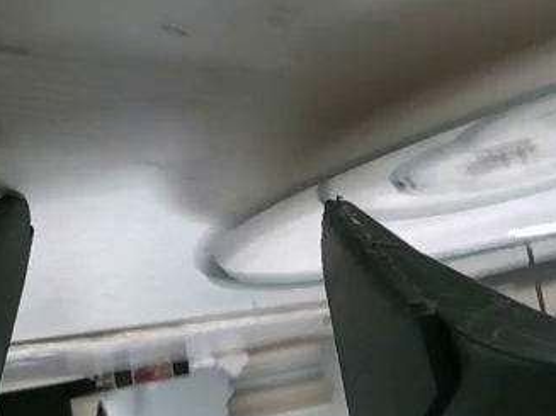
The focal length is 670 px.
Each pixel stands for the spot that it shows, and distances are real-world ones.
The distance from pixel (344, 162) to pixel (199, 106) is 2.2 inches.
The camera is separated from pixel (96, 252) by 8.3 inches.
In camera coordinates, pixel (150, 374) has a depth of 42.5 inches.
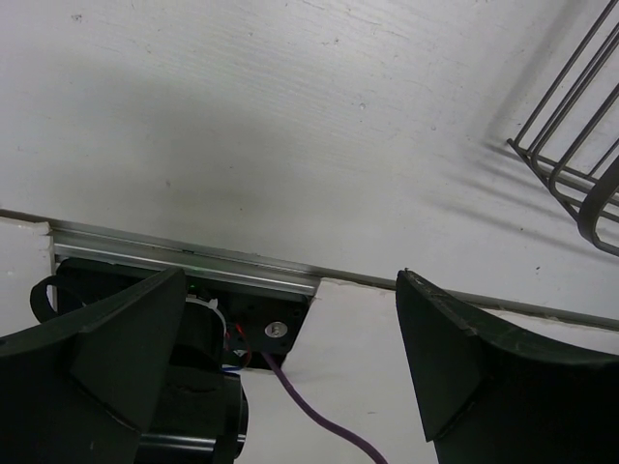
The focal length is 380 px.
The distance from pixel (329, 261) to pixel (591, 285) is 10.6 inches.
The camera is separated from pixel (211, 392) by 8.5 inches.
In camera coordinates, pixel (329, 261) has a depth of 12.4 inches.
